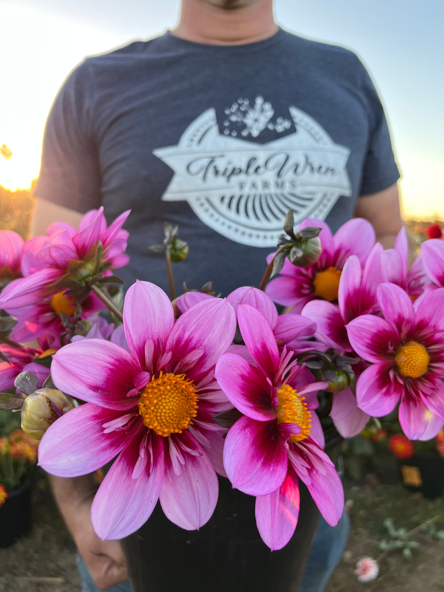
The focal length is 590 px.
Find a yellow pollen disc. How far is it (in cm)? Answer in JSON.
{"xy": [168, 404], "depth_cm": 27.7}
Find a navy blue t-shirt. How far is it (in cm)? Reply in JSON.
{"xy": [216, 147], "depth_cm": 70.8}
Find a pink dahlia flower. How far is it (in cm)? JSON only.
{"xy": [145, 413], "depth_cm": 27.9}
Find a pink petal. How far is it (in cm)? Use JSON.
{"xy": [128, 490], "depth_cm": 27.3}
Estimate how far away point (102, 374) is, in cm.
27.2
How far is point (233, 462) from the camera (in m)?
0.263
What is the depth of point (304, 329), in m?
0.298
